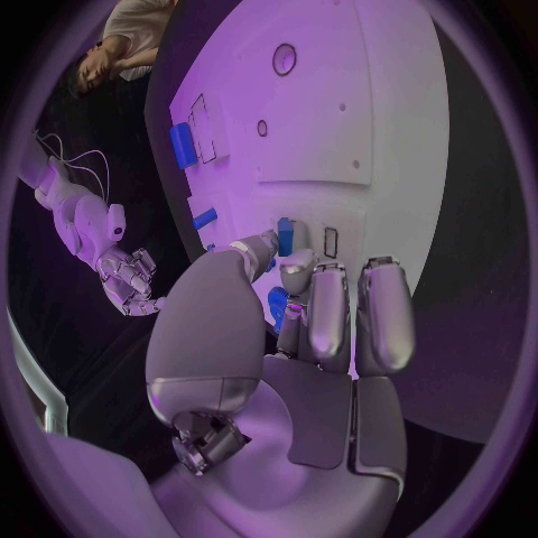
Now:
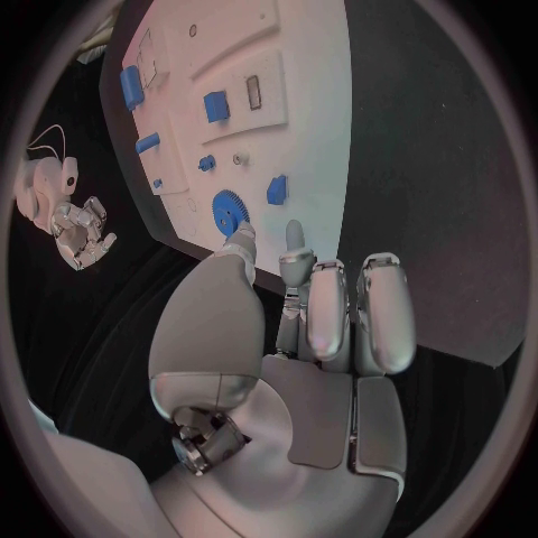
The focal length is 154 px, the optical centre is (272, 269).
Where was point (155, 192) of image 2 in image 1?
[204, 248]
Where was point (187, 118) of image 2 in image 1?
[250, 213]
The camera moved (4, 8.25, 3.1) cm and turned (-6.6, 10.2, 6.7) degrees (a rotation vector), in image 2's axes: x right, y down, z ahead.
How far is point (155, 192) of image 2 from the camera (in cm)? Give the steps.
Match in image 1: (204, 248)
Lens distortion: too large to triangulate
Depth by eye ≈ 26.0 cm
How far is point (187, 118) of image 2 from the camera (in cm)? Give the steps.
Match in image 1: (250, 213)
Lens distortion: too large to triangulate
Depth by eye ≈ 14.1 cm
